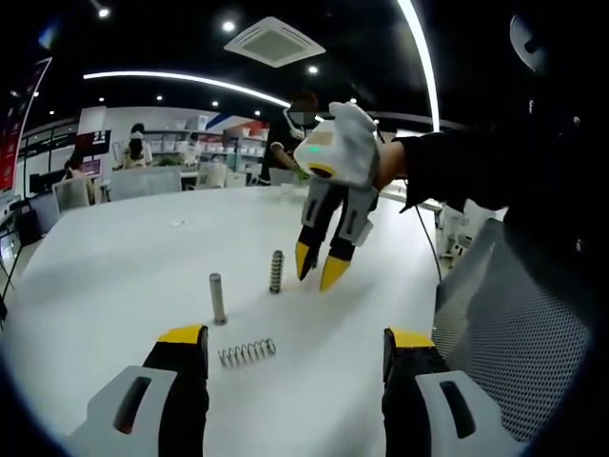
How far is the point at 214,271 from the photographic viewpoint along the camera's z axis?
0.948 ft

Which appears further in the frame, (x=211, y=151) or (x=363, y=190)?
(x=211, y=151)

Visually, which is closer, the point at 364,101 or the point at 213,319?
the point at 213,319

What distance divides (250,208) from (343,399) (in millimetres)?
676

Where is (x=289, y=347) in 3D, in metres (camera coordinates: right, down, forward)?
(-0.012, 0.109, 0.177)

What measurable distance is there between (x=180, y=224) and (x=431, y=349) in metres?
0.573

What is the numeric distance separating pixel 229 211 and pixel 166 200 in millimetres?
386

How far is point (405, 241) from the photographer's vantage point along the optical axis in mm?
557

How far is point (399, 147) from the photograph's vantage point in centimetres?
22.9

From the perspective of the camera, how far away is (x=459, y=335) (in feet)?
0.564

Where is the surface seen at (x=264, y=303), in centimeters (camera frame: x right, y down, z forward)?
(-4.8, 8.4, 23.9)

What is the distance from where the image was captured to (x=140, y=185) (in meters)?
0.895

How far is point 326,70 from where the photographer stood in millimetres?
2660

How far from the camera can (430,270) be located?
373 millimetres

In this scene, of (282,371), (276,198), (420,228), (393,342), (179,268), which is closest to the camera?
(393,342)

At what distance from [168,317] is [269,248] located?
9.70 inches

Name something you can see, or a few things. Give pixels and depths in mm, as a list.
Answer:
- loose spring [245, 353]: 161 mm
- bare pin [217, 298]: 180 mm
- sprung pin [277, 271]: 256 mm

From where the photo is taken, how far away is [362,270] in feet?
1.154
